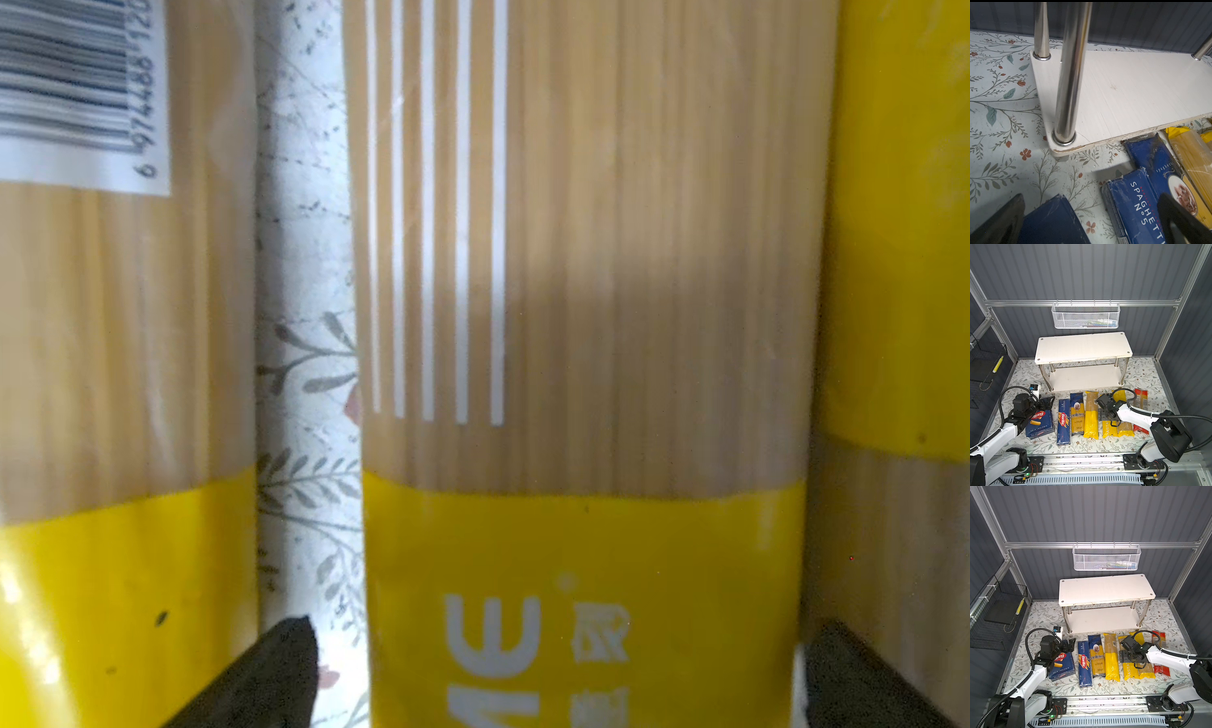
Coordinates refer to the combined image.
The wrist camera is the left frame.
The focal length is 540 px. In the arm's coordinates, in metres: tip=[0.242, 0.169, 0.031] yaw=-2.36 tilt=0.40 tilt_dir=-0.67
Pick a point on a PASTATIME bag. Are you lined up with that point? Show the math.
PASTATIME bag: pixel (577, 623)
Going straight down, the gripper lands at: (555, 651)
Offset right in the image ≈ 0.004 m
Offset up in the image ≈ 0.010 m
Image right, in the arm's axes = (cos(yaw), sin(yaw)) = (cos(-2.36), sin(-2.36)) = (-0.710, -0.704)
Image up, in the arm's axes = (-sin(yaw), cos(yaw)) = (0.704, -0.710)
Move = offset right × image right + offset up × image up = 0.004 × (-0.710, -0.704) + 0.010 × (0.704, -0.710) = (0.004, -0.010) m
Goal = tip + move = (0.242, 0.169) + (0.004, -0.010) = (0.246, 0.159) m
Distance to move = √(0.004² + (-0.010)²) = 0.011 m
Lined up (within 0.02 m)? 0.011 < 0.02, so yes
